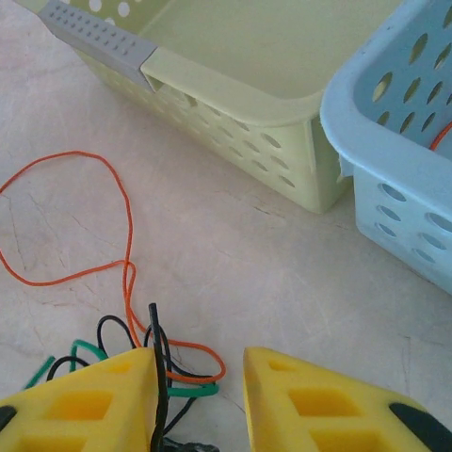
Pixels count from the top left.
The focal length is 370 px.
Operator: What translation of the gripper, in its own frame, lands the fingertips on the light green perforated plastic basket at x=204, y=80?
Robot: Right by 0.002m, then up by 0.063m, then forward by 0.051m.
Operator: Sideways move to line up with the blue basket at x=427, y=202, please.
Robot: Right by 0.047m.
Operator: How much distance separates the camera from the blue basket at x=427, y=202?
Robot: 0.076m.
